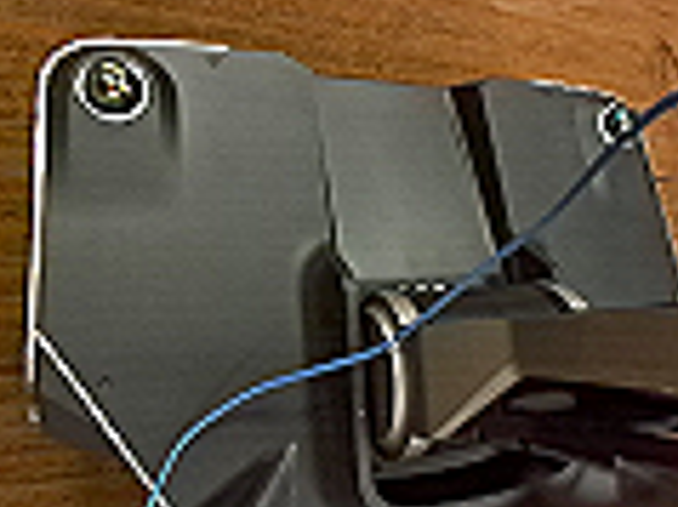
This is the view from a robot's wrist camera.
whats closer to the camera the surface at x=185, y=293 or the surface at x=492, y=384
Reply in plain English. The surface at x=492, y=384, I think.
In this image, is the surface at x=413, y=207 over 0.3 m away from the camera? yes
Would you say the surface at x=173, y=230 sits under 0.2 m away from the camera? no
Which lies at a shorter distance from the camera: the surface at x=361, y=173 or the surface at x=65, y=76? Reply in plain English. The surface at x=65, y=76 is closest.
What depth does the camera see the surface at x=54, y=185 at? Reply in plain English. 0.401 m from the camera.
Measure the straight-line distance from the surface at x=185, y=293 to the surface at x=361, y=173. Reply in plain English. Close to 0.210 m.
